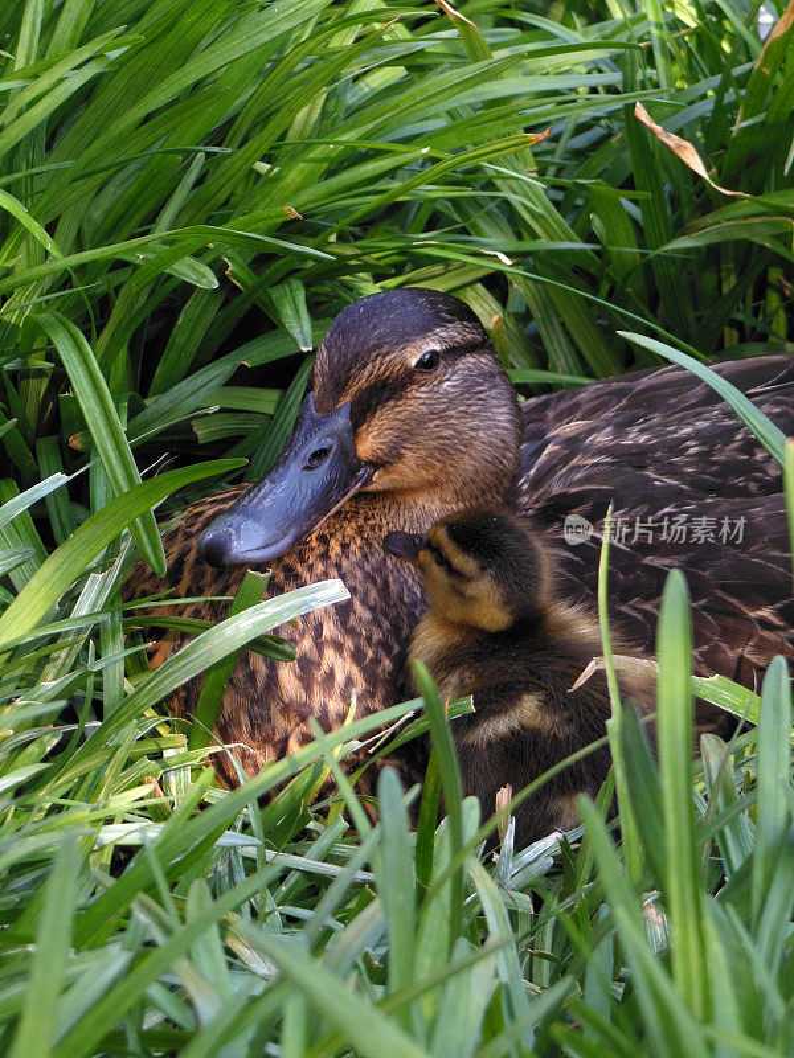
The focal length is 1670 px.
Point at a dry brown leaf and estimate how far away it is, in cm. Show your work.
Location: (680, 150)
Endpoints: (634, 107), (745, 197)
Apparent size = √((745 − 634)² + (197 − 107)²) = 143 px
Real size ≈ 5.8 cm
Distance from the camera = focal length × real size ÷ apparent size = 1670 × 5.8 ÷ 143 = 67.7 cm
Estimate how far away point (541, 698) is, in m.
0.562
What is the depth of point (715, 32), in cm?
82.0
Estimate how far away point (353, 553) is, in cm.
63.8
